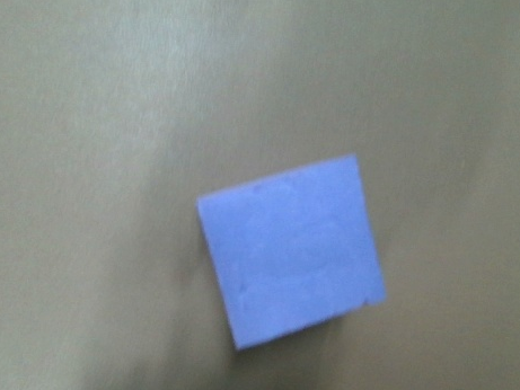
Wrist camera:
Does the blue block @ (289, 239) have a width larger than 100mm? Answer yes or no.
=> No.
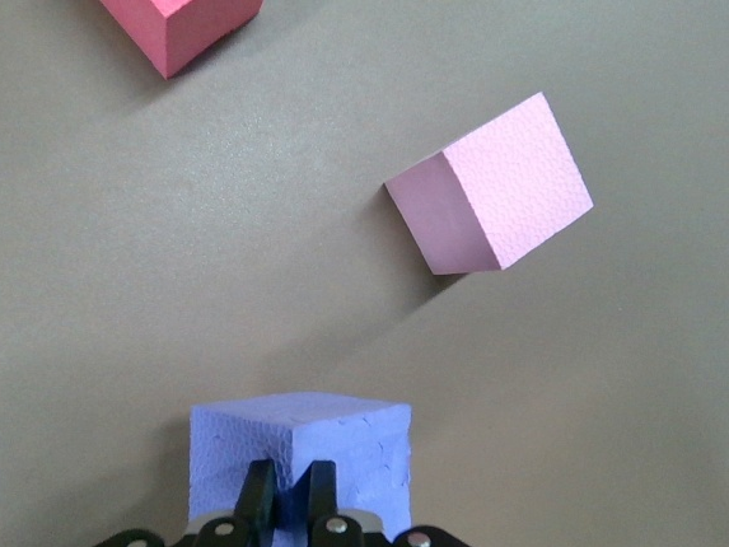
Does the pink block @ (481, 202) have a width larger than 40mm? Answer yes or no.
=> Yes.
